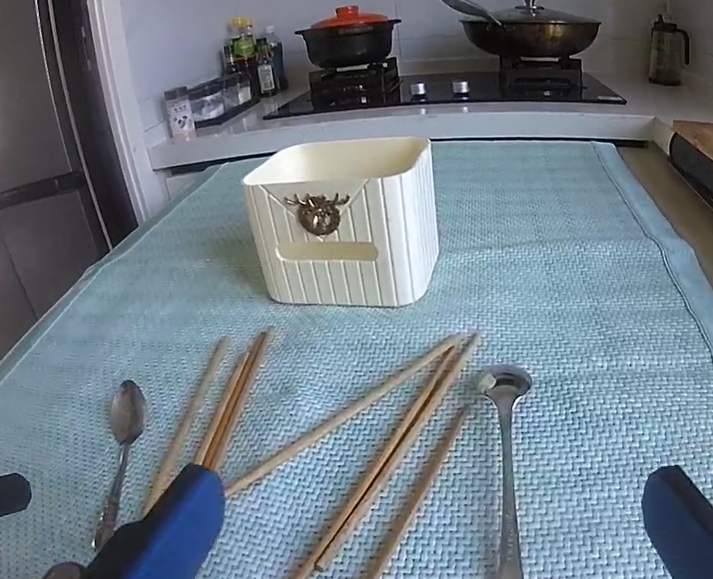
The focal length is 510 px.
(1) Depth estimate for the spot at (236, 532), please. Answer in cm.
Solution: Approximately 28.0 cm.
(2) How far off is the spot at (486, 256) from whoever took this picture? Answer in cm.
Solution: Approximately 52.4 cm.
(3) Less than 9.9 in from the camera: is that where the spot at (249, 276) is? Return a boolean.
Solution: False
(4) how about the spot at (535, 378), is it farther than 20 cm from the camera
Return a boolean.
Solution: True
